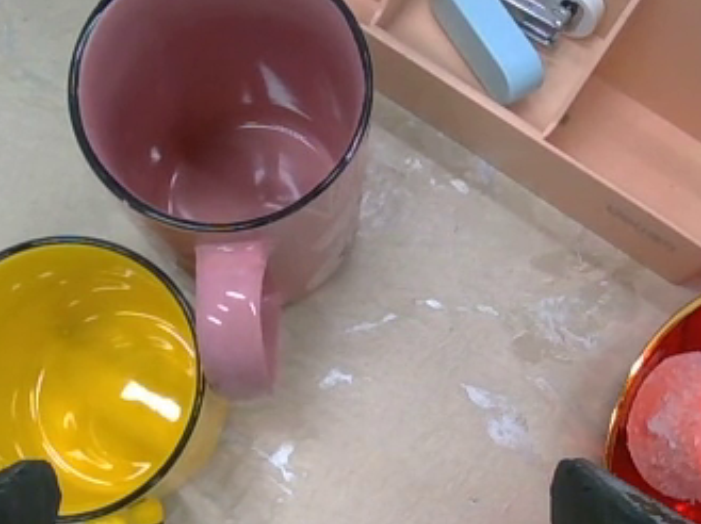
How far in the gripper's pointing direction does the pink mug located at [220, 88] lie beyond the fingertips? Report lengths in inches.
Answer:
It's 7.6 inches.
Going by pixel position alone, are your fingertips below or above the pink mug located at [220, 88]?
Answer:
The fingertips appear below the pink mug located at [220, 88] in the picture.
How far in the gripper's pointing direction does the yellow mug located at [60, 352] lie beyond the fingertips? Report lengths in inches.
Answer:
It's 5.3 inches.
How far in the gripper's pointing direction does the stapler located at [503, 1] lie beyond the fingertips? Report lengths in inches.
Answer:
It's 9.0 inches.
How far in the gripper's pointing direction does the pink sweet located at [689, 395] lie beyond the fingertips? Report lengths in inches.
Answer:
It's 4.2 inches.
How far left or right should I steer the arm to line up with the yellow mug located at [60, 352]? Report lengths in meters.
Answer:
I'd say 0.104 meters left.
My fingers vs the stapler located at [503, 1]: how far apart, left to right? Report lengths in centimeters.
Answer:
That's 7.0 centimeters right.
